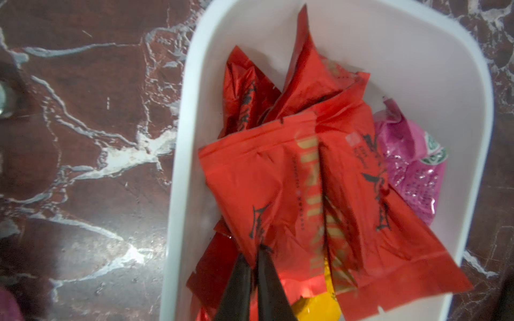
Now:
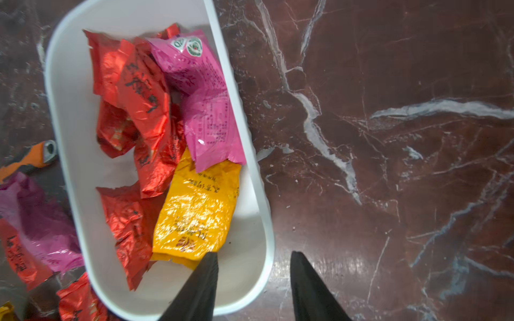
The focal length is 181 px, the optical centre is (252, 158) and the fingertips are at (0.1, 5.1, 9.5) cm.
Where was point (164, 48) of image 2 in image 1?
[418, 139]
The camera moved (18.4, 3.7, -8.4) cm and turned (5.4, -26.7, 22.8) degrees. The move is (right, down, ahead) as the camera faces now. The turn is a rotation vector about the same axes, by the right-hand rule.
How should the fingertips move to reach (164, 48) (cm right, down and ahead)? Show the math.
Match in image 1: (418, 139)
Lens distortion: small
With the camera's turn undone = (418, 139) rotated by (-5.4, 26.7, -22.8) degrees = (655, 0)
Disparity in x = 655 - 164 = 491 px
Pixels from centre = 655 - 252 = 403 px
Depth = (focal length * move right - pixels from centre * move ahead) / disparity = (181 * 18.4 - 403 * (-8.4)) / 491 = (3330.4 - (-3385.2)) / 491 = 6715.6 / 491 = 13.7 cm
Right of the camera: about -6.7 cm
Down from the camera: about -7.8 cm
Offset = (right, down, depth) - fingertips = (-6.7, -7.8, 13.7) - (0.1, 5.1, 9.5) = (-6.8, -12.9, 4.2) cm
Would closing now pinch that exact spot? no
